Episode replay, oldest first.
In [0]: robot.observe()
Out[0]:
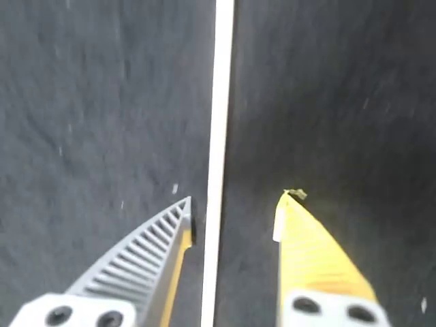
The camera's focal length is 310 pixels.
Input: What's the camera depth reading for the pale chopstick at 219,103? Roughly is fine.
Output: 12 cm
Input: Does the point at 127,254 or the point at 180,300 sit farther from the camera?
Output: The point at 180,300
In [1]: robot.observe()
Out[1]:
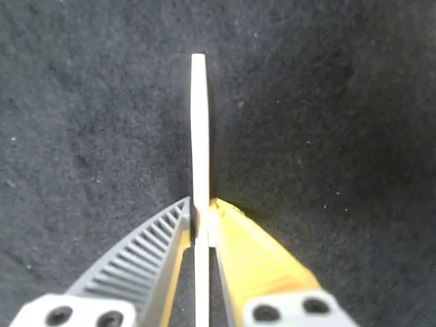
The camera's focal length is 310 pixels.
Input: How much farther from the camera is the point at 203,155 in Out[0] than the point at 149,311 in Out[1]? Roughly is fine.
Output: 5 cm
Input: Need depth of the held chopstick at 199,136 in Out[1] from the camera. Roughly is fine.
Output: 10 cm
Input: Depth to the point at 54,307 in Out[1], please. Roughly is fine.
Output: 7 cm
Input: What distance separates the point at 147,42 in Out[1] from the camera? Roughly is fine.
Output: 9 cm
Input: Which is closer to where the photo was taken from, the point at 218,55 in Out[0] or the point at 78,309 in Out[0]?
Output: The point at 78,309 in Out[0]
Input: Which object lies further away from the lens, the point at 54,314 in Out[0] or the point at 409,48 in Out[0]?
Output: The point at 409,48 in Out[0]
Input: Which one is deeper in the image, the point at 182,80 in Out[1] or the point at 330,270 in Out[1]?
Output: The point at 330,270 in Out[1]
